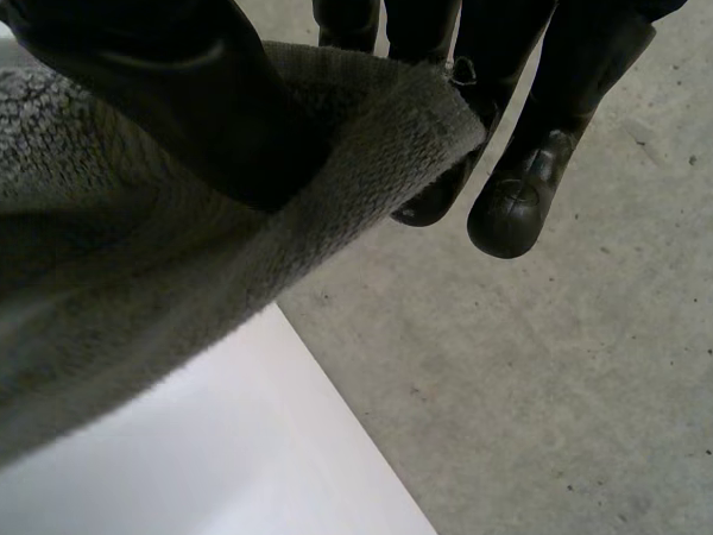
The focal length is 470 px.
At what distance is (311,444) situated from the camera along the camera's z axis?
0.61 m

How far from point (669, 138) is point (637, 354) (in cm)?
28.7

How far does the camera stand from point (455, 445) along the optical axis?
0.71 metres

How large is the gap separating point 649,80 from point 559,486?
568mm

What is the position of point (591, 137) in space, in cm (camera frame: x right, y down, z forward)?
(31.7, -17.6, 62.6)

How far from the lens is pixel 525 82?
0.65 metres

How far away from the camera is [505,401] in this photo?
2.237 ft

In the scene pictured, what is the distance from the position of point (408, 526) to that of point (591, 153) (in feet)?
1.90

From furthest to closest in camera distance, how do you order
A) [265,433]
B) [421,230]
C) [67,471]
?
[421,230] > [265,433] > [67,471]

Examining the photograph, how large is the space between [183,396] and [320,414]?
9.32 inches

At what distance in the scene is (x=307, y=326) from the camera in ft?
2.52

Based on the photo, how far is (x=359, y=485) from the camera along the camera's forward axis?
2.101ft

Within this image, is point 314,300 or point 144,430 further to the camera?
point 314,300

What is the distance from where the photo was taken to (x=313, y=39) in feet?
2.42

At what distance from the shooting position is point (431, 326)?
0.71 meters

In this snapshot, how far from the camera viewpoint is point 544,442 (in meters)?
0.67

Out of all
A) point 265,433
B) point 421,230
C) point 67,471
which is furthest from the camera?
point 421,230

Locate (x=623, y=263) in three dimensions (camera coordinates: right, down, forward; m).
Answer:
(0.358, -0.006, 0.624)

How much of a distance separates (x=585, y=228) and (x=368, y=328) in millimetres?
343

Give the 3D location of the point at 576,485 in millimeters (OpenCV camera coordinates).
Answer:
(311, 308, 660)

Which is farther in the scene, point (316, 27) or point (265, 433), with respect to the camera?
point (316, 27)

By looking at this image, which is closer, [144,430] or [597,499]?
[144,430]

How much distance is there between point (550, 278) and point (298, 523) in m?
0.45
